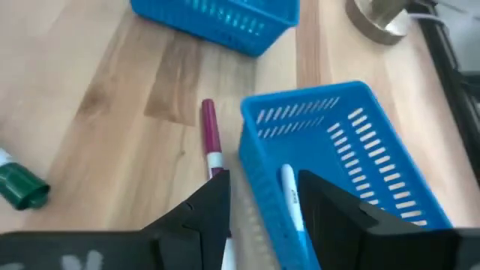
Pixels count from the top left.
(1) How much approach distance remains between the fingertips and the green marker, in centimetres?
Solution: 1.6cm.
(2) Calculate the end-effector-frame translation, excluding approach, that aligns the gripper with the green marker. (in centimetres)
Solution: 12.8cm to the left and 1.7cm down.
(3) Left/right offset of the blue basket @ (319, 128) with respect to the end effector, in centimetres?
Solution: 6.3cm to the right.
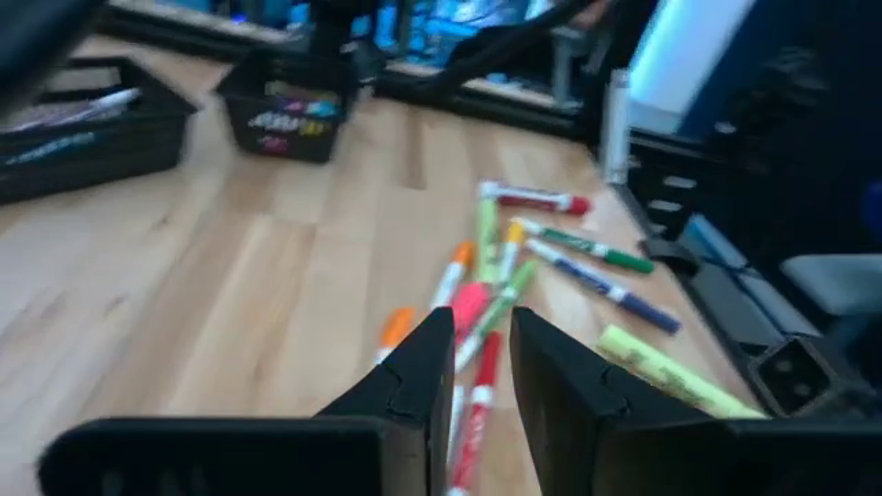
(4) How much approach distance remains between the fingertips and the red marker @ (518, 197), in centimetres?
Solution: 32.8cm.
(5) Left/right offset of the red marker @ (518, 197) with respect to the end effector, in centimetres?
Solution: 6.1cm to the right.
